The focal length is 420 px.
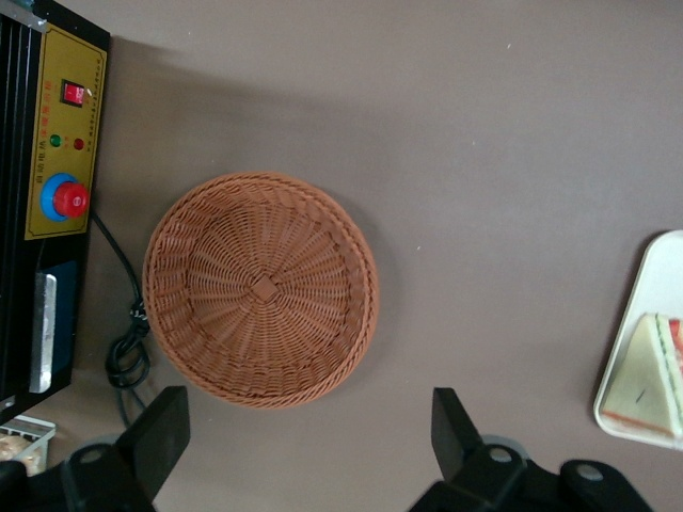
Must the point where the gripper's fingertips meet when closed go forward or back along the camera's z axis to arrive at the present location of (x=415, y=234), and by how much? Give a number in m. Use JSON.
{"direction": "forward", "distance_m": 0.358}

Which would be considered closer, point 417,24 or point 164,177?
point 417,24

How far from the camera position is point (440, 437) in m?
0.13

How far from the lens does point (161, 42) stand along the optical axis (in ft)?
1.70

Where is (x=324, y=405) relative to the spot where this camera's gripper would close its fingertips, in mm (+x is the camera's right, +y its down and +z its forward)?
(-15, 148, 409)

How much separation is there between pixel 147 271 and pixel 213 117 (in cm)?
21.0

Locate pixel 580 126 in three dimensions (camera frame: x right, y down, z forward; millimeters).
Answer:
(276, -158, 481)

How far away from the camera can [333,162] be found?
0.52m

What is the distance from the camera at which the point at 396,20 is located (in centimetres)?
48.5

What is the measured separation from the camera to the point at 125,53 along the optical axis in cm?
52.4

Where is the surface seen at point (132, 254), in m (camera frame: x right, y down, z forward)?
(-0.291, -0.010, 0.567)

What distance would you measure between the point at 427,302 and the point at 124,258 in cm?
41.6

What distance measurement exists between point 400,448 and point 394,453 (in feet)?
0.04

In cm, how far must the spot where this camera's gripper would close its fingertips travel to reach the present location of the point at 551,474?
8.8

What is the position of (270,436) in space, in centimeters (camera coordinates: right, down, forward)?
(-10.6, 25.1, 59.0)

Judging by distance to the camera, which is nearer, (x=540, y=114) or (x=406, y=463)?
(x=540, y=114)

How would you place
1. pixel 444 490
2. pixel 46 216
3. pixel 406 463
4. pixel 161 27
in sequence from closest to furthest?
pixel 444 490 < pixel 46 216 < pixel 161 27 < pixel 406 463

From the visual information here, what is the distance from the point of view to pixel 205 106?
524mm

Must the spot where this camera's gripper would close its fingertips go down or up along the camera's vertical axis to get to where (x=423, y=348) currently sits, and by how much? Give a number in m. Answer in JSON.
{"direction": "down", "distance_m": 0.062}

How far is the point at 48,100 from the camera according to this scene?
0.44 meters

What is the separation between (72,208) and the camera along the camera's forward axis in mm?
488

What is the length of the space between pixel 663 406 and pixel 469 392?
0.21 m

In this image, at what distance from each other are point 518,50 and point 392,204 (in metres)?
0.23

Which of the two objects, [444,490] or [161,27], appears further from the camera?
[161,27]

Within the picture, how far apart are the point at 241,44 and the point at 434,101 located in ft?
0.81

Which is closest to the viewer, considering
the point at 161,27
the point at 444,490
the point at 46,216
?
the point at 444,490

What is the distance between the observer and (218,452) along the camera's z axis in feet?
1.98
